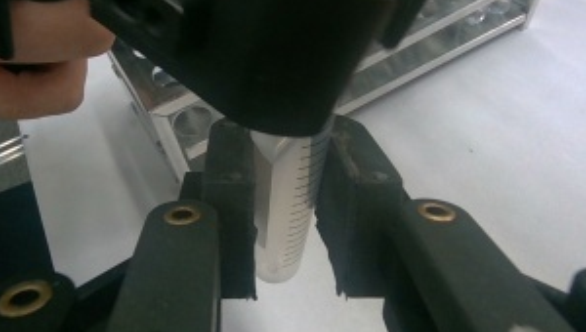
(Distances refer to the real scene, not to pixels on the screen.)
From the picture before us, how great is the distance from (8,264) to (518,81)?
1.037 feet

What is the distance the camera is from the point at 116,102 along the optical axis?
27.1 cm

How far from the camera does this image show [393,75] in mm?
240

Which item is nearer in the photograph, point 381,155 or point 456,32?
point 381,155

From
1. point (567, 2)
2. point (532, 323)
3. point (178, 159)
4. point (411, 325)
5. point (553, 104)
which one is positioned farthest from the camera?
point (567, 2)

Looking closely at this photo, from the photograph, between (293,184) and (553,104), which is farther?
(553,104)

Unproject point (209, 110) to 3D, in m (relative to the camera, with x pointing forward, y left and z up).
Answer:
(0.198, 0.040, 0.026)

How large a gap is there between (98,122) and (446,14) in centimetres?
21.4

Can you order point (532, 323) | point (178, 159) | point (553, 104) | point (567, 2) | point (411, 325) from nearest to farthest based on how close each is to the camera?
1. point (532, 323)
2. point (411, 325)
3. point (178, 159)
4. point (553, 104)
5. point (567, 2)

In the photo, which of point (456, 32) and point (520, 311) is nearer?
point (520, 311)

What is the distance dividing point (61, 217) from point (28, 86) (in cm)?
11.7

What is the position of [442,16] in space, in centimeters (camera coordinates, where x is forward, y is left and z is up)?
(22.9, -7.8, 7.9)

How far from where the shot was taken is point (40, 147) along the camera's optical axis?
25.2 centimetres

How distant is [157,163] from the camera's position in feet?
0.78

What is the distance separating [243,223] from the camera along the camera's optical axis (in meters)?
0.08

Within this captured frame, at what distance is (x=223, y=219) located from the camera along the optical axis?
77 mm

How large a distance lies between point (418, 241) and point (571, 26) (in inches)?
11.15

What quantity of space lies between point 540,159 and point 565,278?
0.06 metres

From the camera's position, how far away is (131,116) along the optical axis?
262mm

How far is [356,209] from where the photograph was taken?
3.07 inches

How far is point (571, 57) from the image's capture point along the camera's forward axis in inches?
10.44

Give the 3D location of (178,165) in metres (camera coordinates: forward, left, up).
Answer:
(0.186, 0.051, 0.000)

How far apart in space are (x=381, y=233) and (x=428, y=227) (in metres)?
0.01
